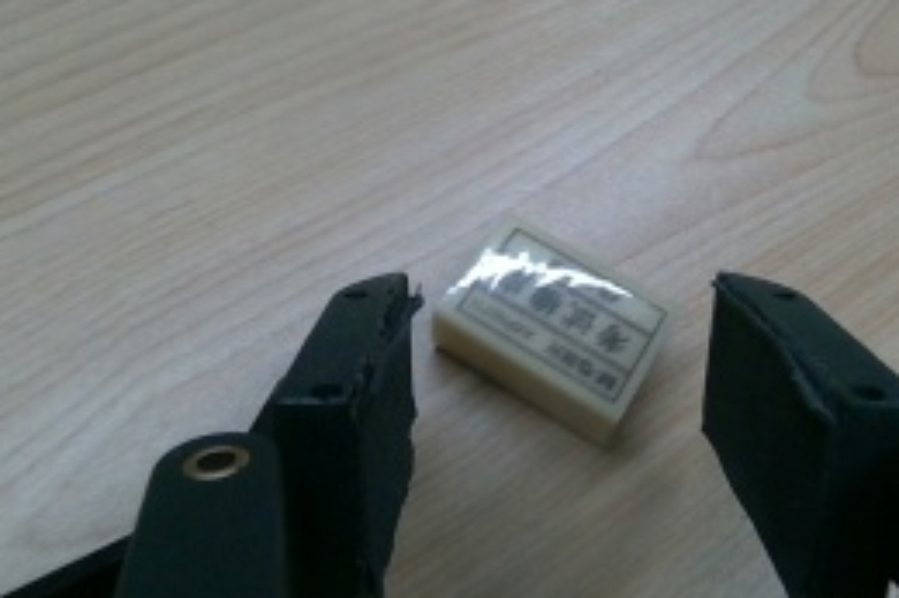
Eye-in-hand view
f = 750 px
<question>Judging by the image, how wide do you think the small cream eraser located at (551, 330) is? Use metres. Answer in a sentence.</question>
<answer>The span of the small cream eraser located at (551, 330) from edge to edge is 0.032 metres.</answer>
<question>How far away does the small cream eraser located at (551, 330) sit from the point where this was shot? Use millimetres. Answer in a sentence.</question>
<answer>The small cream eraser located at (551, 330) is at a depth of 115 millimetres.</answer>
